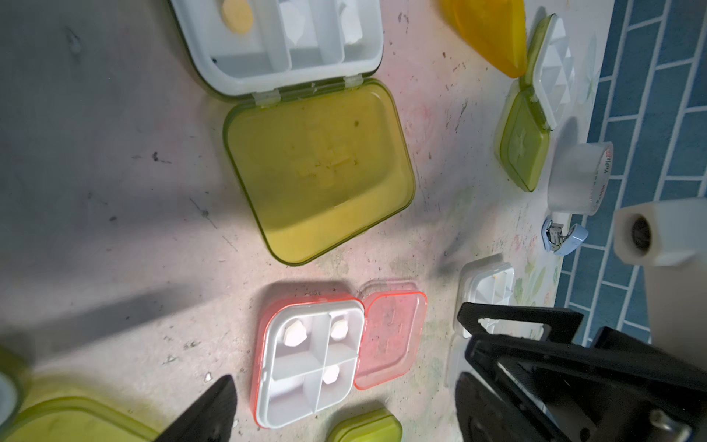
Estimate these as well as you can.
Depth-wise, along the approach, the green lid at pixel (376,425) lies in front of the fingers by 5cm.
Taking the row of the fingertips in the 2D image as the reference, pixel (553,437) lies below it.
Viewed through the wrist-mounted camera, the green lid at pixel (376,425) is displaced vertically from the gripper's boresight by 13cm down.
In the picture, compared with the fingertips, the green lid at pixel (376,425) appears lower.
